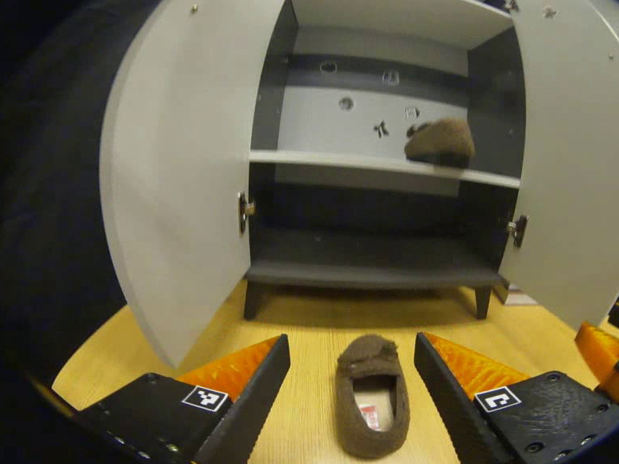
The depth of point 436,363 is 0.098 metres.
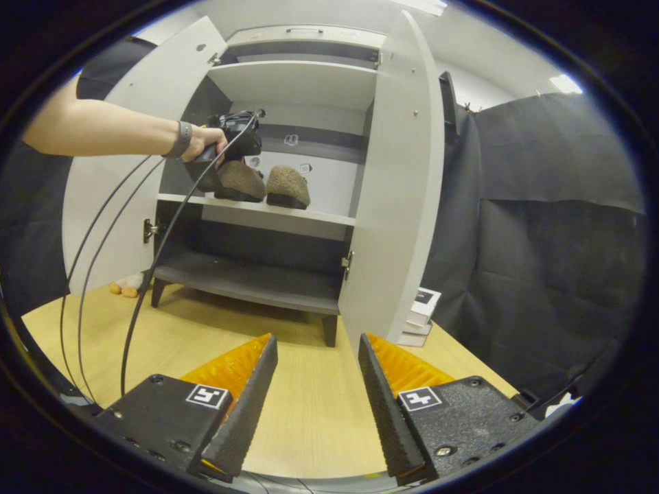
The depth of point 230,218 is 0.657 metres.
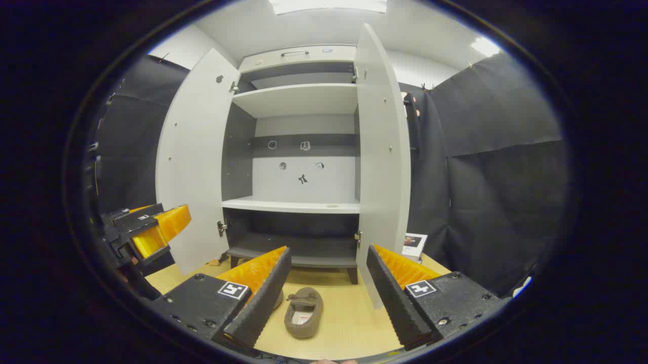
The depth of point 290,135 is 0.726 metres.
